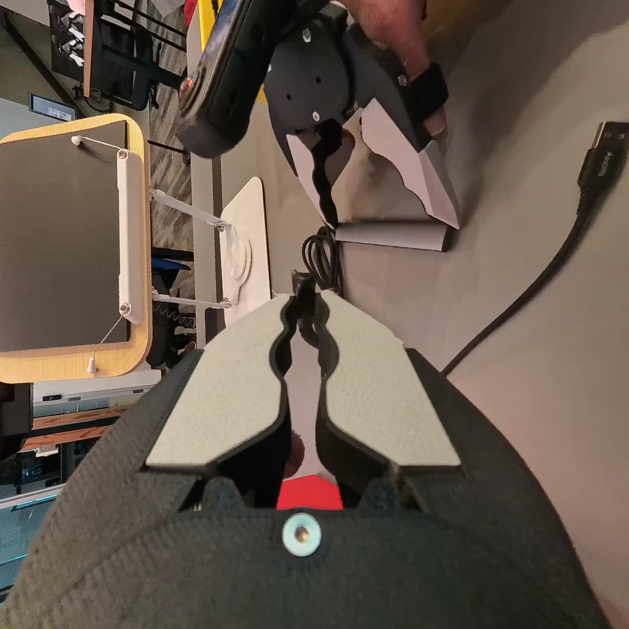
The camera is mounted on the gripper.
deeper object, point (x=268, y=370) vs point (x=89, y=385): point (x=89, y=385)
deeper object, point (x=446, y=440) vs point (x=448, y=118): point (x=448, y=118)
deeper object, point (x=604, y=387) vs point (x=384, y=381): point (x=604, y=387)
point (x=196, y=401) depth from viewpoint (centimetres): 7.5
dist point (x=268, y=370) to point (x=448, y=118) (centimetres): 24.7
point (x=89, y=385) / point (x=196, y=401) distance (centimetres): 415.5
